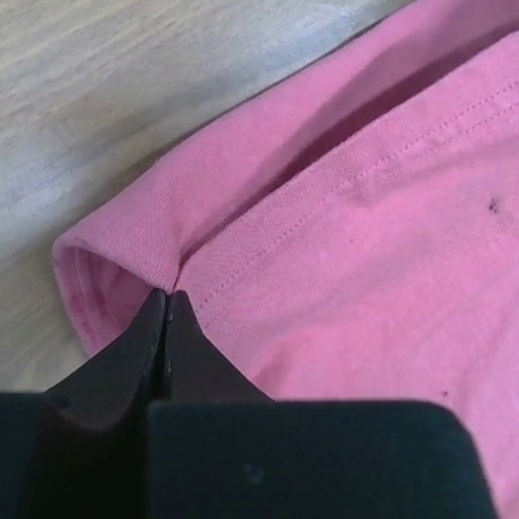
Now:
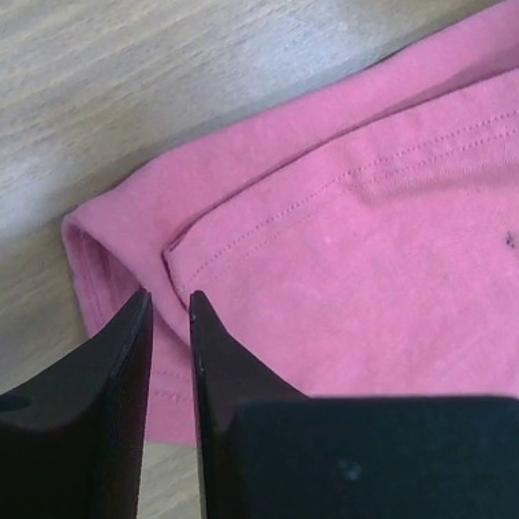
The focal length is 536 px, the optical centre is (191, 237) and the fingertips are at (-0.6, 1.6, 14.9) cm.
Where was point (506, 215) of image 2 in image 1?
[493, 183]
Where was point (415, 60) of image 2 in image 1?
[397, 32]
